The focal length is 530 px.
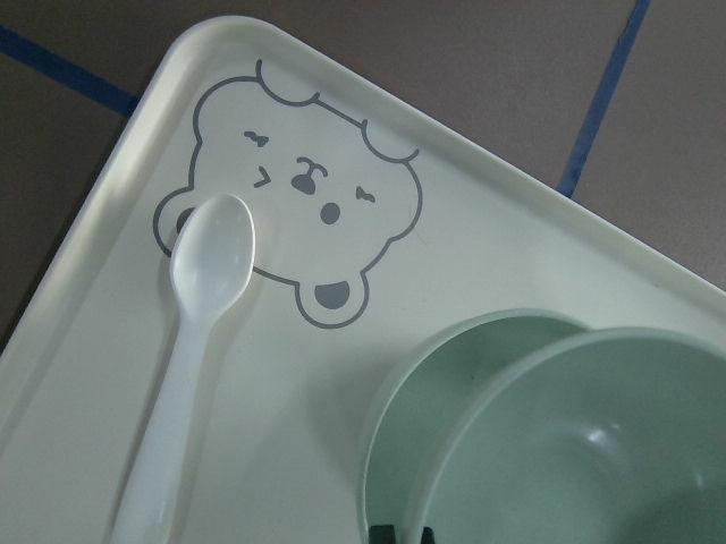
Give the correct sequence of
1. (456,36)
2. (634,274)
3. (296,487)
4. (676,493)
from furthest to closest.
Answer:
1. (634,274)
2. (456,36)
3. (296,487)
4. (676,493)

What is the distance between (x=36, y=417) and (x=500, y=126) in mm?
251

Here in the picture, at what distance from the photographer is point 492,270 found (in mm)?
267

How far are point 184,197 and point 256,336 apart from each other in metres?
0.068

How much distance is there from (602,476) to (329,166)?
0.575ft

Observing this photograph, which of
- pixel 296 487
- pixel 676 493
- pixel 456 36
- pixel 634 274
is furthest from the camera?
pixel 634 274

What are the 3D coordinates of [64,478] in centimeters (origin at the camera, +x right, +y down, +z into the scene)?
(-12.3, 8.4, 21.5)

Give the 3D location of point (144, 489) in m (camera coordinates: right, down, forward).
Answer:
(-0.091, 0.089, 0.220)

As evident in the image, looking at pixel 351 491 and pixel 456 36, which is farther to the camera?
pixel 456 36

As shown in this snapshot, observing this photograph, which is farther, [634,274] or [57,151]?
[634,274]

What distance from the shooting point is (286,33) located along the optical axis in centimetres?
24.5

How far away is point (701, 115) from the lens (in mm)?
304

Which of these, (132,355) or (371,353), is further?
(371,353)

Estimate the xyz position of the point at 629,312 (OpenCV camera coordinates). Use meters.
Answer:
(0.145, 0.020, 0.287)

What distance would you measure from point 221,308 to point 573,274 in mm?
180

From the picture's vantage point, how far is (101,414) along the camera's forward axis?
0.719 feet

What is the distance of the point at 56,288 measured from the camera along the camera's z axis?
21.1 cm

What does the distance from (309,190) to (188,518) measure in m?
0.153

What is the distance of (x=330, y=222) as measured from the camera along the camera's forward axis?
246mm

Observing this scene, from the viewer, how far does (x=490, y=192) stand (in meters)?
0.267

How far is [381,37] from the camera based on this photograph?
0.840 ft

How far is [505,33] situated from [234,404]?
22.8 cm

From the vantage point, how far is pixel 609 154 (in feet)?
0.945
